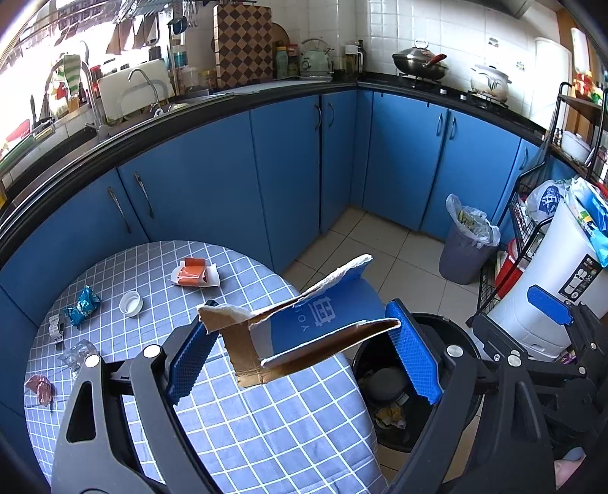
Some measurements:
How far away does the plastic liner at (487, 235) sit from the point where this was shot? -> I'd estimate 30.6 in.
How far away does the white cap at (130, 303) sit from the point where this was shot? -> I'd estimate 10.5 in.
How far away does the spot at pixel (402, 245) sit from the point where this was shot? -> I'd estimate 46.7 in.
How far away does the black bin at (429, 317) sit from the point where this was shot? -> I'd estimate 12.5 in.
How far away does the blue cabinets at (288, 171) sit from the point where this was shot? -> I'd estimate 30.9 in.
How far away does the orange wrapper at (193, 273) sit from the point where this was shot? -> I'd estimate 10.8 in.
